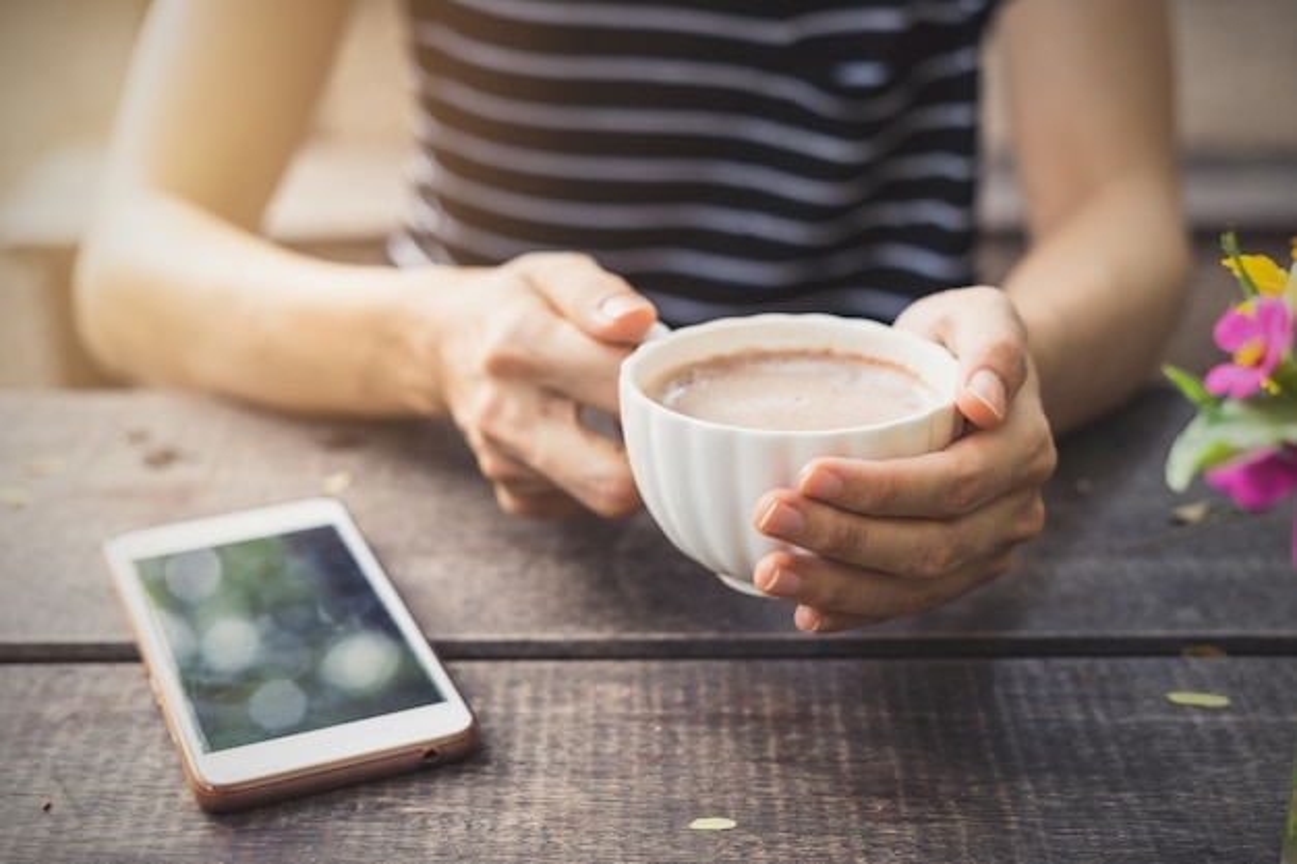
A straight line from the cup rim seen at <804, 322> to the white ceramic cup seen at <761, 458> would be 8.1 cm long.
The distance of the phone screen seen at <280, 639> from the smartphone seen at <282, 655> is about 0.9 cm.
The camera sees the phone screen at a depth of 60.2 cm.
The segment joining the surface at <344, 338> and the surface at <831, 599> has a length of 24.7 cm.
